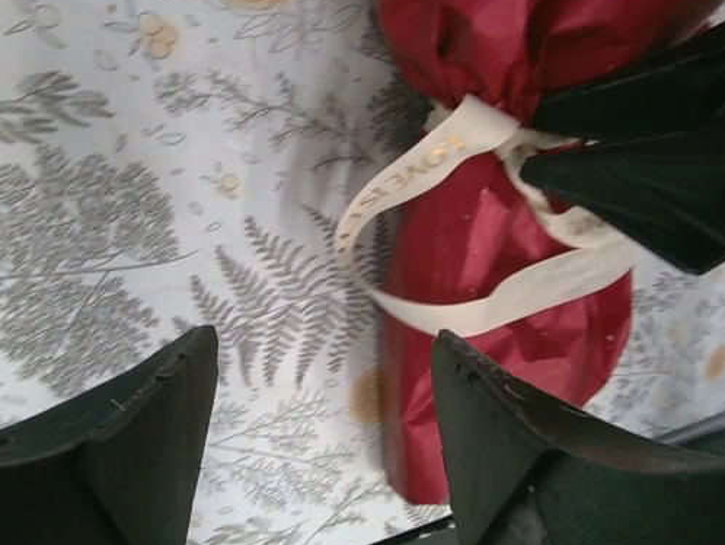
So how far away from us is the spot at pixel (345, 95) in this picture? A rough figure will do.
27 cm.
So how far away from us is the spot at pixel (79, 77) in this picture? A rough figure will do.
21 cm.
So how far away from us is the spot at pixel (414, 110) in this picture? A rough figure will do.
29 cm.
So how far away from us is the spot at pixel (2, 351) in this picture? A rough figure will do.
22 cm.
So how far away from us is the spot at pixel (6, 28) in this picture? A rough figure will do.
19 cm.
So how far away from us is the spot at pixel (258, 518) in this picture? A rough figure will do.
32 cm.
